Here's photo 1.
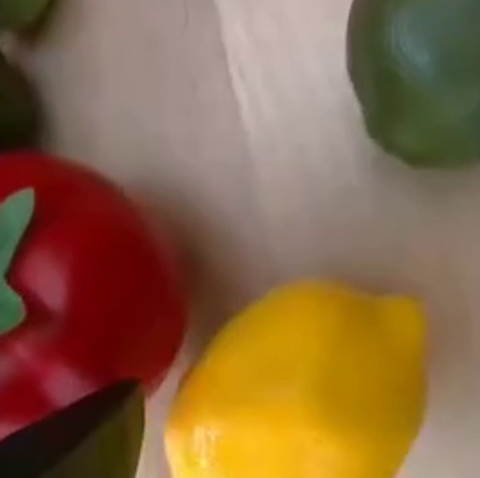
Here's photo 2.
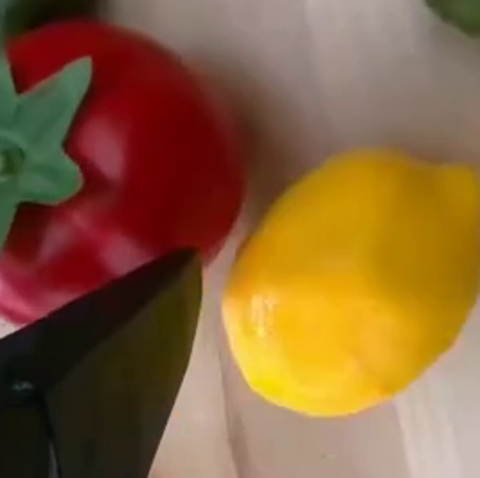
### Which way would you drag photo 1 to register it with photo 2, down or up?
up

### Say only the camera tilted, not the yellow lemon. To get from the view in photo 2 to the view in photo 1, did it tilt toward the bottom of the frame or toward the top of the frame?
toward the top of the frame

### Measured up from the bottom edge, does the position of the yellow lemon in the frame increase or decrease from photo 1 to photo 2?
increase

